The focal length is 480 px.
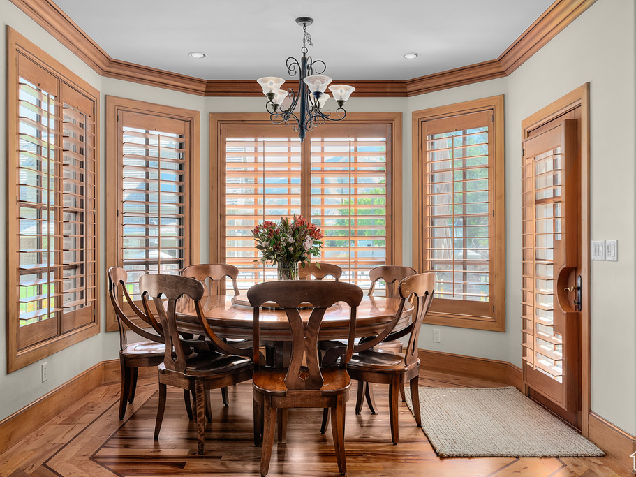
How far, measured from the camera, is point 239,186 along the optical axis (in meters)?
4.76

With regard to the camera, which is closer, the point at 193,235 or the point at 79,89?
the point at 79,89

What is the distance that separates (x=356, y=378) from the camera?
9.53 feet

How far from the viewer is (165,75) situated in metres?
4.43

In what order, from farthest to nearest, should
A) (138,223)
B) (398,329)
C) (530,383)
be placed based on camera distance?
1. (138,223)
2. (530,383)
3. (398,329)

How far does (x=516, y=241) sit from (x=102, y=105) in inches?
148

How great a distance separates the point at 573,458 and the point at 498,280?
1.79m

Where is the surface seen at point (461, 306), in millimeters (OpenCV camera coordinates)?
(1309, 627, 4424)

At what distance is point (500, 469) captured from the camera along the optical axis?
2.54m

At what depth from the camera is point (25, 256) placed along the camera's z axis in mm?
3013

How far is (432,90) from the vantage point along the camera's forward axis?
4.65m

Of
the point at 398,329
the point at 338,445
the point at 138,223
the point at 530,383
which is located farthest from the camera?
the point at 138,223

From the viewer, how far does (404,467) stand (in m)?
2.55

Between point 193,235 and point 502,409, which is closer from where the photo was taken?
point 502,409

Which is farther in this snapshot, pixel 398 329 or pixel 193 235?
pixel 193 235

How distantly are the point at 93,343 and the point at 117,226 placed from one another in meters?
1.02

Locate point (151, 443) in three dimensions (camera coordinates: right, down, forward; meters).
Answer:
(-0.99, 1.21, 2.81)

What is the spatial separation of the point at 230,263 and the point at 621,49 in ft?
11.6

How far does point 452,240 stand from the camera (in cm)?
446

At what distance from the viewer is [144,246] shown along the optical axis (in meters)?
4.36

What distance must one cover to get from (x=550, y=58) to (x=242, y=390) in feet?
11.3

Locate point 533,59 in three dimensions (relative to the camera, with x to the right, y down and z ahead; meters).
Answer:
(1.67, -1.39, 3.77)

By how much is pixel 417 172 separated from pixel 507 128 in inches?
34.6
